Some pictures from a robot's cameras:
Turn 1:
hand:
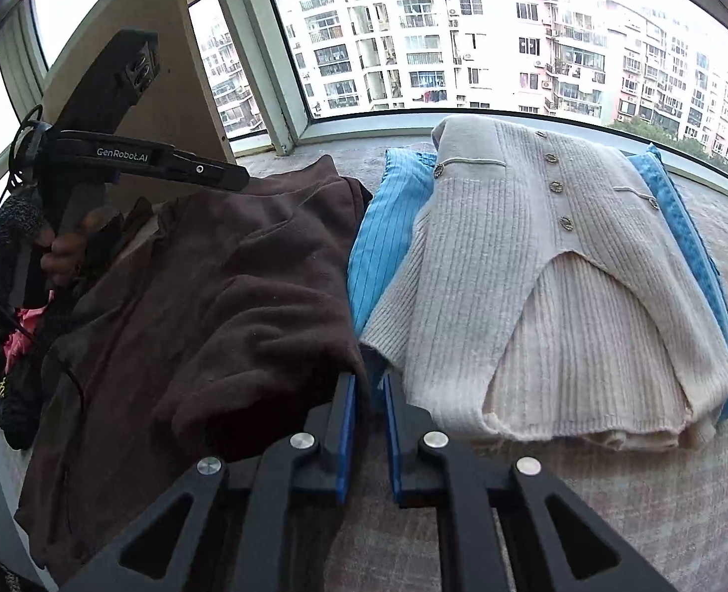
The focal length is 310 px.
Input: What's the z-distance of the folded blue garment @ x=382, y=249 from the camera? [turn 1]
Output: 18.1cm
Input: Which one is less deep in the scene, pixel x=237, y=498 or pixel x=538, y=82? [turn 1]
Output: pixel x=237, y=498
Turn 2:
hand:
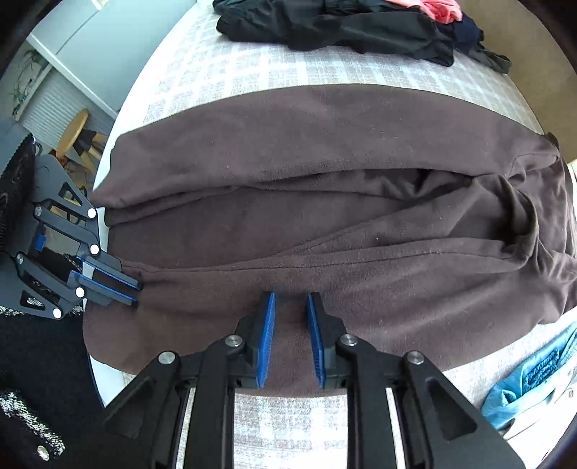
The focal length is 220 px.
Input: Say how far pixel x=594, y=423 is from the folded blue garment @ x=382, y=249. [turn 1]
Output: 15.3cm
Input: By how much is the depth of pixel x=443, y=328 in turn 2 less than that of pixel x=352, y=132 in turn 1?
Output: 27.1cm
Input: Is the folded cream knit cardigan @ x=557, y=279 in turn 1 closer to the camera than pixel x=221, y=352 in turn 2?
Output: no
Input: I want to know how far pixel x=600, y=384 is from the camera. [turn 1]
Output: 11.5cm
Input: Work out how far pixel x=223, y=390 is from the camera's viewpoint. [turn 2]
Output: 5.4cm
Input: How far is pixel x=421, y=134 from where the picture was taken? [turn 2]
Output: 11.6cm
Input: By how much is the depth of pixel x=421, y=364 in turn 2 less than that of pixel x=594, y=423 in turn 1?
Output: 4.8cm
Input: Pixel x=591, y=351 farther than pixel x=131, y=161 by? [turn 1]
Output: 2.4cm
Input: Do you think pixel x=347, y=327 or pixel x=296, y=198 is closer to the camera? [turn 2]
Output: pixel x=347, y=327
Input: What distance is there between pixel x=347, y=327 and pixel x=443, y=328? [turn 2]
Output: 6.8cm
